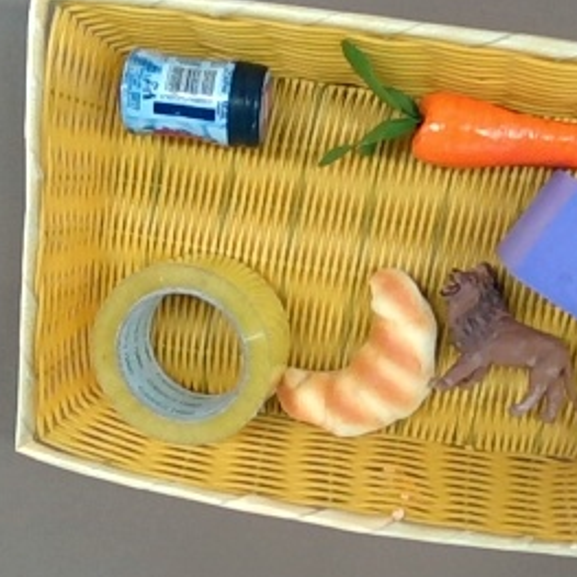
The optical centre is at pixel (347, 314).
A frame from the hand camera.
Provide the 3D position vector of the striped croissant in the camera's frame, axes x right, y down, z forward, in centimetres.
[1.9, 4.5, 51.6]
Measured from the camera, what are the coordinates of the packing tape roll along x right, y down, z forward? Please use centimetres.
[-12.1, 5.1, 52.1]
